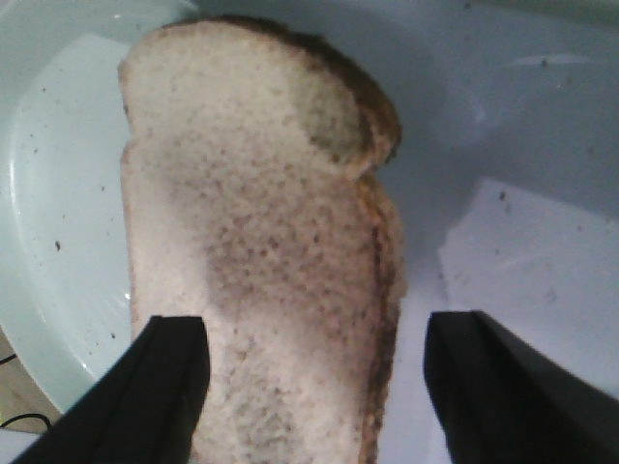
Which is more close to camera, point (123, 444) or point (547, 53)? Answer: point (123, 444)
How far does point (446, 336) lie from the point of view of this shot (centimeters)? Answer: 10.4 cm
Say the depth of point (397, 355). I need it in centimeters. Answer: 15.6 cm
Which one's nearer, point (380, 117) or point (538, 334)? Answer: point (380, 117)
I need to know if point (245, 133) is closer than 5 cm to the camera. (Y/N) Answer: N
